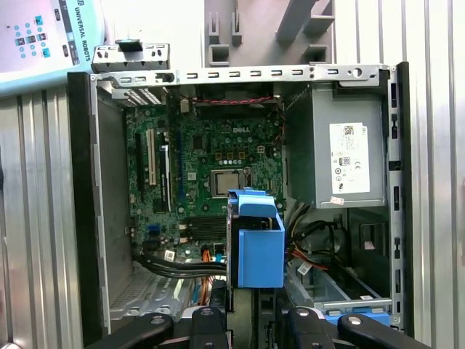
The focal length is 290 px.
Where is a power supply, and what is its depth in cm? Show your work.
Location: (349, 155)
Opposite edges: (333, 86), (337, 207)
Apparent size = sqrt((337 - 333)^2 + (207 - 86)^2) = 121 px
Real size: about 13.3 cm
Depth = focal length * real size / apparent size = 290 * 13.3 / 121 = 31.9 cm
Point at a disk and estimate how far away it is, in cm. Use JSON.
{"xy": [261, 251], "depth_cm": 12.2}
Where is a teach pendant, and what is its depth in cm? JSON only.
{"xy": [43, 37], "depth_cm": 43.1}
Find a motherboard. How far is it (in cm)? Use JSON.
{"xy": [211, 167], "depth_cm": 45.4}
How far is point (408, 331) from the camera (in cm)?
31.6
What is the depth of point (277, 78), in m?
0.298
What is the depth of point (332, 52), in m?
0.475
